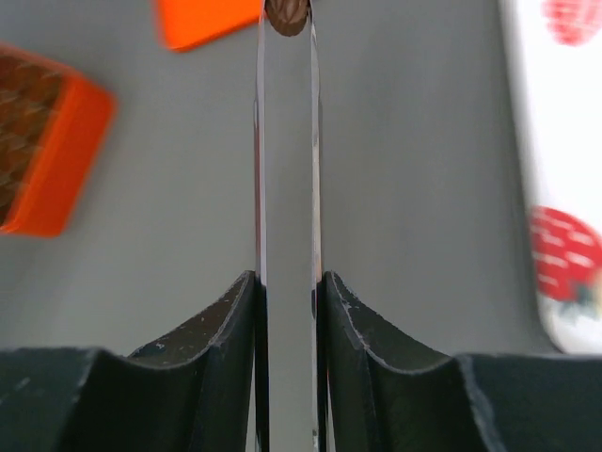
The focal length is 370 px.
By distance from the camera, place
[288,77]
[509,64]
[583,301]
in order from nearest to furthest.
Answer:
[583,301], [509,64], [288,77]

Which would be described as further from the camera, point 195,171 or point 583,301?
point 195,171

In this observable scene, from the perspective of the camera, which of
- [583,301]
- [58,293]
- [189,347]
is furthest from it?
[58,293]

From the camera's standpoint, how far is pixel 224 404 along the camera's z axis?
7.3cm

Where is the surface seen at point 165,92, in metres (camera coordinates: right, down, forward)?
(-0.152, -0.152, 0.410)

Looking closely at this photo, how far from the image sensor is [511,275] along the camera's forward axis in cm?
28.7

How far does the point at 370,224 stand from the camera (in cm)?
32.4

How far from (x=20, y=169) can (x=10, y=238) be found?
10.7cm

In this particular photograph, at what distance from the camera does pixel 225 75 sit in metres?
0.390

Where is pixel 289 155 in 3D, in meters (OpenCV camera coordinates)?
(-0.011, -0.070, 0.351)

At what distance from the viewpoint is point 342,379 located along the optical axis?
89mm

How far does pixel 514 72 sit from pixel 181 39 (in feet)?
1.118

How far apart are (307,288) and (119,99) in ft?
1.033

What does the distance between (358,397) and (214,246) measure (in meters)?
0.314

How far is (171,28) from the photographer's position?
416 millimetres

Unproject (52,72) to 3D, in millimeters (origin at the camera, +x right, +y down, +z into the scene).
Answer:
(-270, -169, 396)

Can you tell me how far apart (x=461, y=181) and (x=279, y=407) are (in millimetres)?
251

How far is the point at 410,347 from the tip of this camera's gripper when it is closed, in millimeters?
76

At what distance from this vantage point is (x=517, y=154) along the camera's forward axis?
0.297 metres

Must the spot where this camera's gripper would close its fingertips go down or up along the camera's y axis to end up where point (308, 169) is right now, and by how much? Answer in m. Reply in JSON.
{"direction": "up", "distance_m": 0.076}

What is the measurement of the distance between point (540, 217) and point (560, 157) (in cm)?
5.1

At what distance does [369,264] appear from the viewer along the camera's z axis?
1.049 ft

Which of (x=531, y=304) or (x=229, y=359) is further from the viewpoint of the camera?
(x=531, y=304)

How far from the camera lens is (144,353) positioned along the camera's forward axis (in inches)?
2.78

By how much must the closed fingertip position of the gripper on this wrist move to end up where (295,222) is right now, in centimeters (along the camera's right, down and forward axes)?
(-0.1, -2.6, 19.2)

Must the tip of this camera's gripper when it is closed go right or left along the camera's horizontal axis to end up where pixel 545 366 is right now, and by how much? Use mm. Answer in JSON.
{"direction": "right", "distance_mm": 26}
